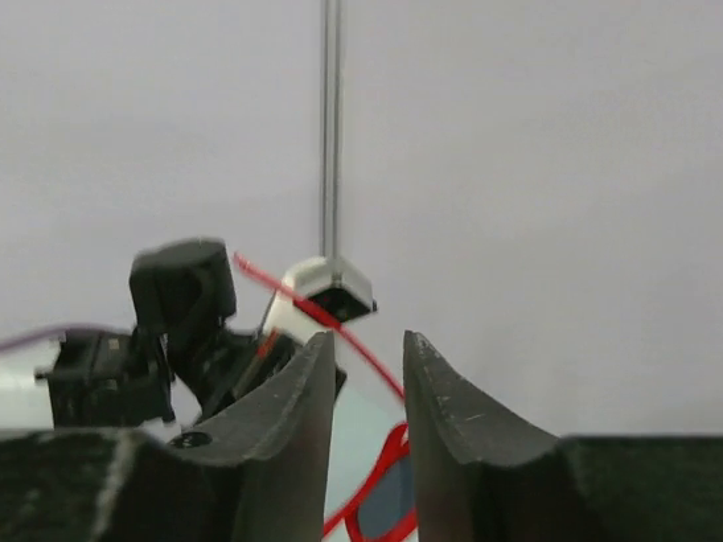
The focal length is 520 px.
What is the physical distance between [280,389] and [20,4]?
73.8 centimetres

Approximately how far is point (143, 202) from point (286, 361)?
0.57 meters

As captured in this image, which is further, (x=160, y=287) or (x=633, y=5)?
(x=633, y=5)

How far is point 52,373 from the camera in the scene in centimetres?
34.7

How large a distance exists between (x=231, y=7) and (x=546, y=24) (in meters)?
0.47

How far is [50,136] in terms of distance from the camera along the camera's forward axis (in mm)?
681

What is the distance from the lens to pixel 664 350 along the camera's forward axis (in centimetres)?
61.9

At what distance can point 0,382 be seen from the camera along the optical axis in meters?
0.34

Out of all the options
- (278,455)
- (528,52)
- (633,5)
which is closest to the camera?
(278,455)

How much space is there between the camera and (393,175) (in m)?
0.89

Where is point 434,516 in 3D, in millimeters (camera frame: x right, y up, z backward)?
(11, -38, -78)

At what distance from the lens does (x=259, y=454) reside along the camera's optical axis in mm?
65

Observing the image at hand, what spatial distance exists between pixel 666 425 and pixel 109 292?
0.80 meters

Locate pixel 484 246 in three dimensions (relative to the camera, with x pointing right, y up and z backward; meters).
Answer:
(0.186, 0.037, -0.780)

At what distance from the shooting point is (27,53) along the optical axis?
64.1 centimetres

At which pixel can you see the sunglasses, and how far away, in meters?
[386,525], 0.246 meters

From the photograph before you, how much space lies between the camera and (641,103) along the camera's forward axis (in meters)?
0.58

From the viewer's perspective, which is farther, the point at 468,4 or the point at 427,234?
the point at 427,234
